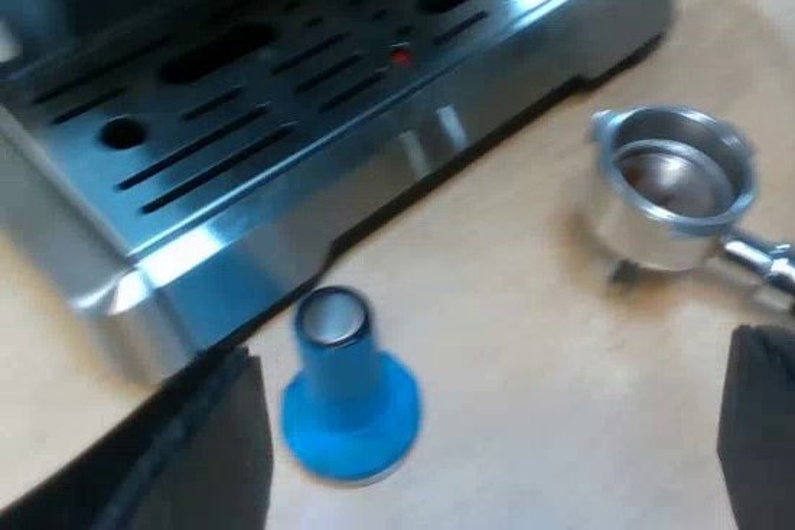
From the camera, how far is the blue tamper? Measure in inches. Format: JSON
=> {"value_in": 11.1}
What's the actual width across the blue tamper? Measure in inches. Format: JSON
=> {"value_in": 1.8}
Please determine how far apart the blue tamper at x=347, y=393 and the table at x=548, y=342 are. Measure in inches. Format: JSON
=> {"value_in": 3.8}
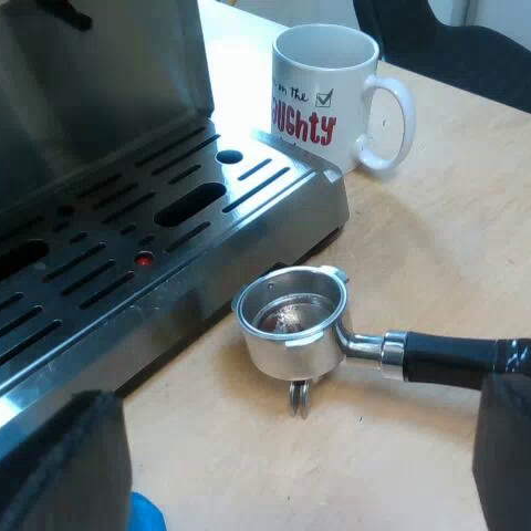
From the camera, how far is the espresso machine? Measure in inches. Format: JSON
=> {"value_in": 16.2}
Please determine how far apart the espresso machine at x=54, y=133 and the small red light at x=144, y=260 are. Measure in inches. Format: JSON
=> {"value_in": 4.0}
